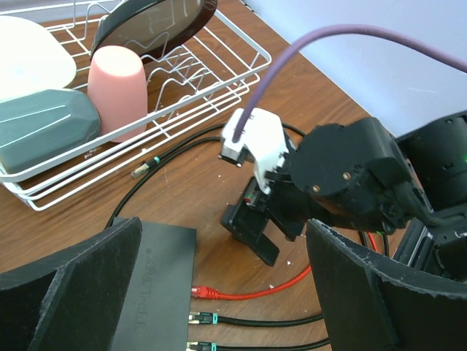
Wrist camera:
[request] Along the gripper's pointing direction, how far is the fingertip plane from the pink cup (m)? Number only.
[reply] 0.213
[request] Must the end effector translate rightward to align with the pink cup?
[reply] no
